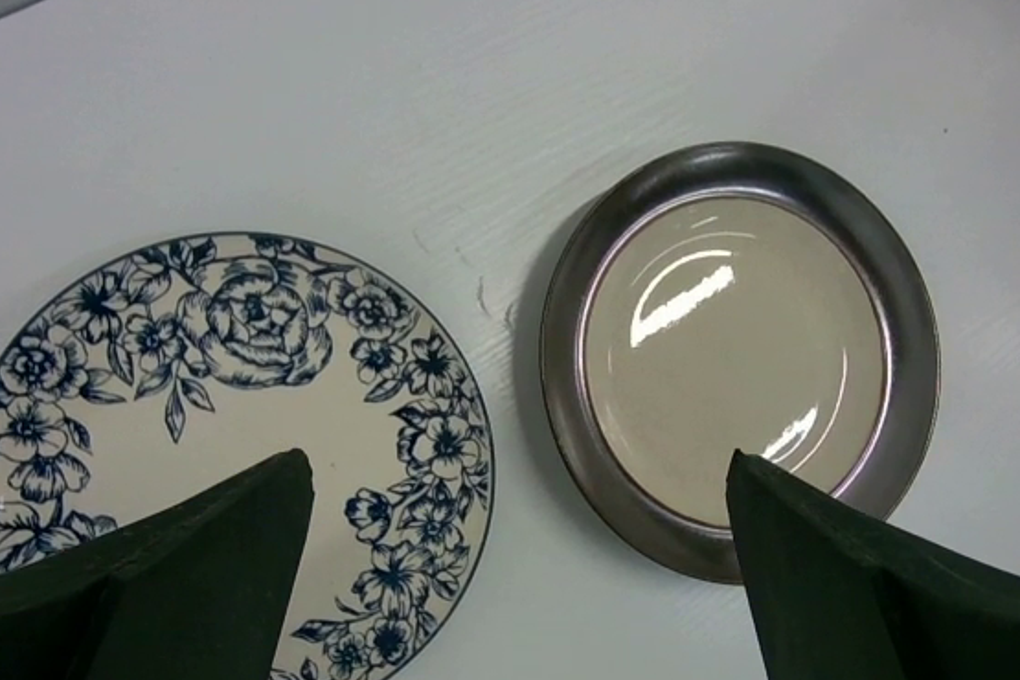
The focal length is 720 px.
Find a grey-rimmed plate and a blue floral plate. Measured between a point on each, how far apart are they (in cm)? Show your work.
Grey-rimmed plate: at (765, 173), depth ≈ 37.2 cm
Blue floral plate: at (208, 353), depth ≈ 31.8 cm
Difference across the image ≈ 28.0 cm
Depth difference = 37.2 - 31.8 = 5.4 cm
Total distance = √(difference across the image² + depth difference²) = √(28.0² + 5.4²) = 28.5 cm
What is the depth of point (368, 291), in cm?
33.2
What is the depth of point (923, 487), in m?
0.417
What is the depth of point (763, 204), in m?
0.383
